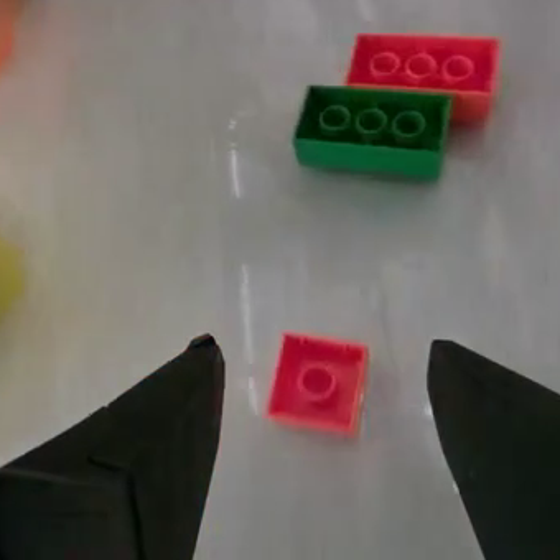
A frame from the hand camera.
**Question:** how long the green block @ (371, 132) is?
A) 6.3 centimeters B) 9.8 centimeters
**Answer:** A

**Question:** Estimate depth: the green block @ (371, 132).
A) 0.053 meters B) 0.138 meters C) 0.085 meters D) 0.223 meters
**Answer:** D

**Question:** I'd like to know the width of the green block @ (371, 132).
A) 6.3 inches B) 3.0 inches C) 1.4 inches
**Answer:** C

